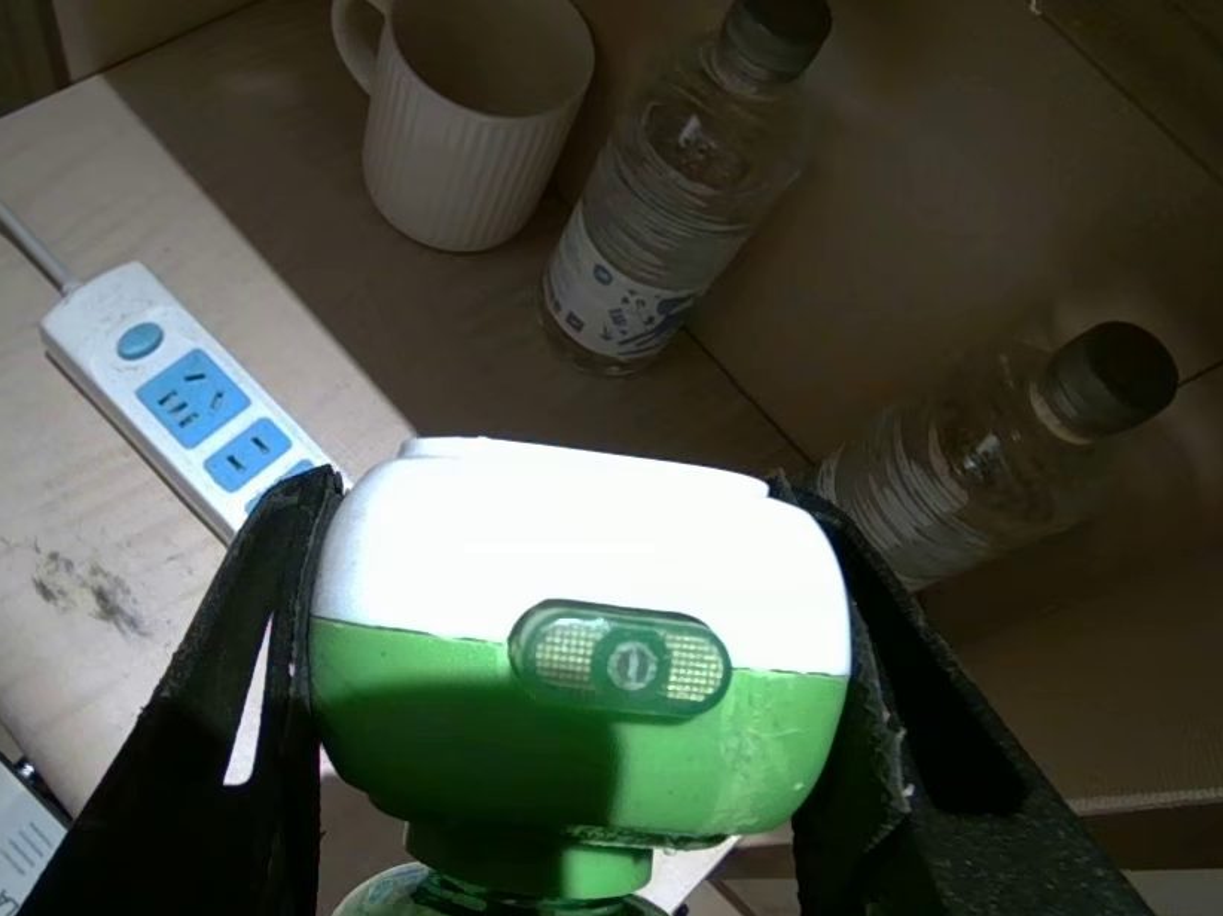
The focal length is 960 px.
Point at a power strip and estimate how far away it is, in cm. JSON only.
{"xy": [209, 429], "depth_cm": 38.9}
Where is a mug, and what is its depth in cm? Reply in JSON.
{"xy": [473, 72], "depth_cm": 42.3}
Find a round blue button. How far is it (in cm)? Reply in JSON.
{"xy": [143, 336], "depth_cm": 39.5}
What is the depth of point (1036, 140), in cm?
29.4
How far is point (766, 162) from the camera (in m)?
0.346
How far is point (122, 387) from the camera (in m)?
0.388
